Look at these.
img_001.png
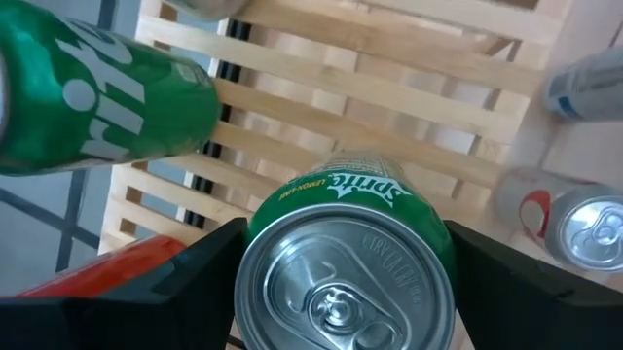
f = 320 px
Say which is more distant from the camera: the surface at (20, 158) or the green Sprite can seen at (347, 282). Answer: The surface at (20, 158).
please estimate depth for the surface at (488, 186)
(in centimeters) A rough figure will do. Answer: 18 cm.
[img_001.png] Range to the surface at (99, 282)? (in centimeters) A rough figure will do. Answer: 16 cm.
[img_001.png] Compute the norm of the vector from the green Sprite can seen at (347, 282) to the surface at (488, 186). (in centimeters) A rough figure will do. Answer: 14 cm.
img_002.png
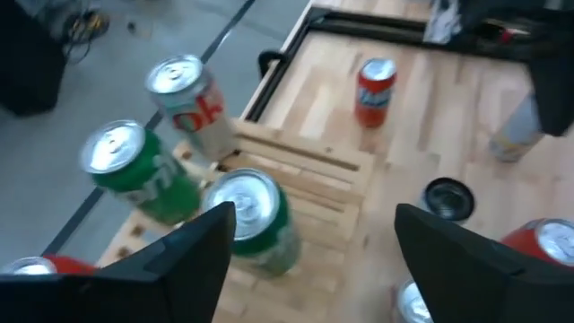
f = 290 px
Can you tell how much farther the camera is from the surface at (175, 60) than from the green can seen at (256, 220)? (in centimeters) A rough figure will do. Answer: 10 cm.
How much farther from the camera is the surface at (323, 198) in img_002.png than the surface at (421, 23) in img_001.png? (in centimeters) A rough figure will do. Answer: 15 cm.
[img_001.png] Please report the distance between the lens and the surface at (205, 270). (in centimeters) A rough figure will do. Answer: 7 cm.
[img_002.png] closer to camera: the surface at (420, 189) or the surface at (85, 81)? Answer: The surface at (420, 189).
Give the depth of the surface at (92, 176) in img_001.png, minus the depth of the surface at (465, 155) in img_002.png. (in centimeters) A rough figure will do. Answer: 95 cm.
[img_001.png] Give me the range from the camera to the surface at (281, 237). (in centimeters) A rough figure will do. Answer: 8 cm.
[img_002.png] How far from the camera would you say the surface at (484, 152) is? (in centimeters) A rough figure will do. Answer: 51 cm.
